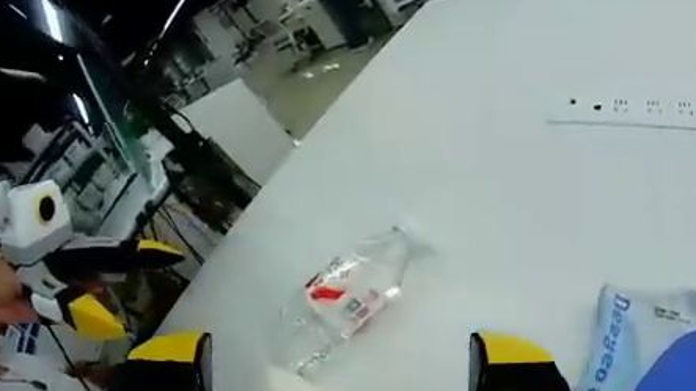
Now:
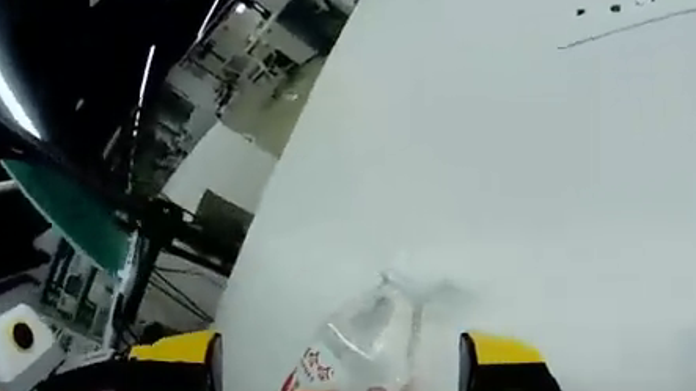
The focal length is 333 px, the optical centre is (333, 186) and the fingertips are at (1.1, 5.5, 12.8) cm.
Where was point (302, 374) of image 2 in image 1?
[326, 275]
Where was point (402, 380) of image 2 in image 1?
[389, 295]
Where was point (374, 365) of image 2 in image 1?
[379, 277]
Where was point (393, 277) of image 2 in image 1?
[404, 227]
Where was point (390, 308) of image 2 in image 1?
[396, 246]
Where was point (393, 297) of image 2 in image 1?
[397, 241]
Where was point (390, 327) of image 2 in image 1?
[390, 260]
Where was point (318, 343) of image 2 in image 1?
[344, 254]
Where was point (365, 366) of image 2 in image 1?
[373, 275]
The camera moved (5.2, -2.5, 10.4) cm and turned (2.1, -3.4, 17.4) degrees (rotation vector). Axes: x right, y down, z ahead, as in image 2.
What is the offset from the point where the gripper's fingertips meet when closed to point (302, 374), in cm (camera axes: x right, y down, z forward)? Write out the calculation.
Match in image 1: (326, 275)
Lens distortion: too large to triangulate
Depth by eye ≈ 16.5 cm
Right of the camera ≈ -1.8 cm
Down from the camera ≈ 10.6 cm
Offset = (right, down, depth) - fingertips = (-1.8, 10.6, 16.5) - (1.1, 5.5, 12.8) = (-2.9, 5.1, 3.7) cm
Between the fingers? no
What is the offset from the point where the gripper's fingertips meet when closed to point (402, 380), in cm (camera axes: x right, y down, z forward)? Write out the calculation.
Match in image 1: (389, 295)
Lens distortion: too large to triangulate
Depth by eye ≈ 15.6 cm
Right of the camera ≈ 3.8 cm
Down from the camera ≈ 10.6 cm
Offset = (right, down, depth) - fingertips = (3.8, 10.6, 15.6) - (1.1, 5.5, 12.8) = (2.7, 5.1, 2.8) cm
Between the fingers? no
